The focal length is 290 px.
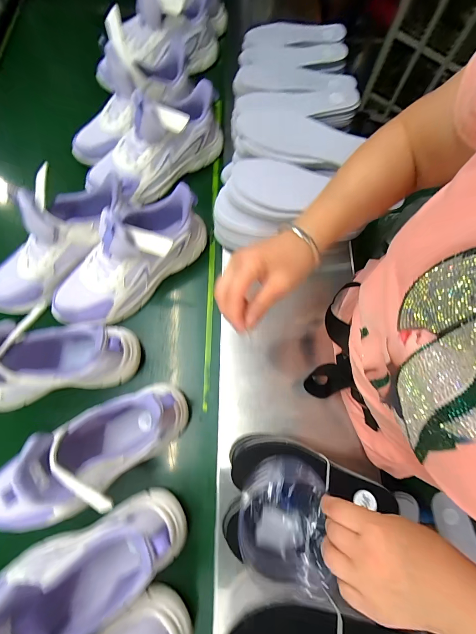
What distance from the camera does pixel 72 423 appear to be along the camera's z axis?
0.359 m

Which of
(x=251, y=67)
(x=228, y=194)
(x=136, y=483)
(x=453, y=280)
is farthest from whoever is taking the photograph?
(x=251, y=67)

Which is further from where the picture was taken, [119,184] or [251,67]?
[251,67]

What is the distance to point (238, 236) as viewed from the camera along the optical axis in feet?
1.601

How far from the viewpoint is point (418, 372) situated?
19.9cm

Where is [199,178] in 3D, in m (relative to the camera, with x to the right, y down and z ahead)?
(-0.085, -0.307, 0.635)

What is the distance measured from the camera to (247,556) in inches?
13.11

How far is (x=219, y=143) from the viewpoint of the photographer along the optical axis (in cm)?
60.0

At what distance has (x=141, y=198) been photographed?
562 mm

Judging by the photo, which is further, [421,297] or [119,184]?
[119,184]

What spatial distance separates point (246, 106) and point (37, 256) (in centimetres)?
44.0

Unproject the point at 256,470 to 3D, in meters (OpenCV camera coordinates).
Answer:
(0.024, 0.197, 0.367)

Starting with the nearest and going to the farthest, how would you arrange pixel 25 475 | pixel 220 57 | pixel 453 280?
pixel 453 280
pixel 25 475
pixel 220 57

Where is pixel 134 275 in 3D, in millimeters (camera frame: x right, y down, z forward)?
(-168, -67, 465)

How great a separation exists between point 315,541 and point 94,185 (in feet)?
2.174

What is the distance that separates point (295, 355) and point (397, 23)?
1.586 meters

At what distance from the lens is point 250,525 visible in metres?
0.344

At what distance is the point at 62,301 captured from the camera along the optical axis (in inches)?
18.24

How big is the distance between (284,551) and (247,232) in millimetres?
440

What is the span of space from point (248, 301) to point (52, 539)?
0.437 metres

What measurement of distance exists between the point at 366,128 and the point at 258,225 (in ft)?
5.011

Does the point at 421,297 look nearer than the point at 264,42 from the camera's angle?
Yes

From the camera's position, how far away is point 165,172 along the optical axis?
0.560 m
